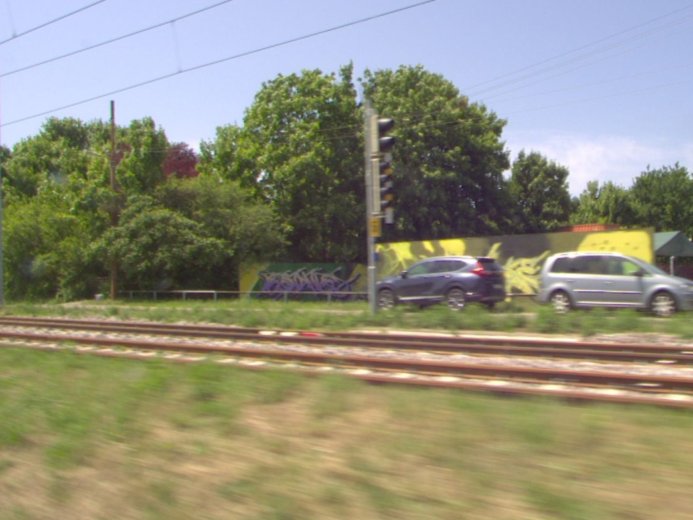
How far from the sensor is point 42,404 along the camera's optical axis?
5643mm

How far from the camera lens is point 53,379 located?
646 cm

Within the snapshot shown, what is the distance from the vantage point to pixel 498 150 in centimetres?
4338

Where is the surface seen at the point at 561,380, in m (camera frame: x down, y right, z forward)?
(1.23, 2.28, 6.65)

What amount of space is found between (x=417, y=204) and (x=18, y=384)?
38.3 m

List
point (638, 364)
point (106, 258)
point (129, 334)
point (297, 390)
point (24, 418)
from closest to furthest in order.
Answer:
point (297, 390), point (24, 418), point (638, 364), point (129, 334), point (106, 258)

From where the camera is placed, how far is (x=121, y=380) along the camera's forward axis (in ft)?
20.0

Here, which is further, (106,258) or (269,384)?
(106,258)

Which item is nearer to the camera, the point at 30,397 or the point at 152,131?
the point at 30,397

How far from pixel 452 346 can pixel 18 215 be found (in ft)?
130

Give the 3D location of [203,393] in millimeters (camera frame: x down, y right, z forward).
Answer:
(970, -1048, 5153)

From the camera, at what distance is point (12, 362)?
24.5 ft

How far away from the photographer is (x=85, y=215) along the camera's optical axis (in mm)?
40610

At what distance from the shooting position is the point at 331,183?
42314 mm

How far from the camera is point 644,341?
9.61m

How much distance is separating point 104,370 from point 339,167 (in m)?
36.7

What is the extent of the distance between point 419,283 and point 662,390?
14123mm

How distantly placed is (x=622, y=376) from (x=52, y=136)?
5487 cm

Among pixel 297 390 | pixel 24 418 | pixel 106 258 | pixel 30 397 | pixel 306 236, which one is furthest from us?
pixel 306 236

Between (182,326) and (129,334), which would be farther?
(182,326)

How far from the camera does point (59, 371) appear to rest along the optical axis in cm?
669

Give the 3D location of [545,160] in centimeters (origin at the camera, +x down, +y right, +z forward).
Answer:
(-761, 1571, 4988)

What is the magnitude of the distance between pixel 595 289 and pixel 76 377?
505 inches
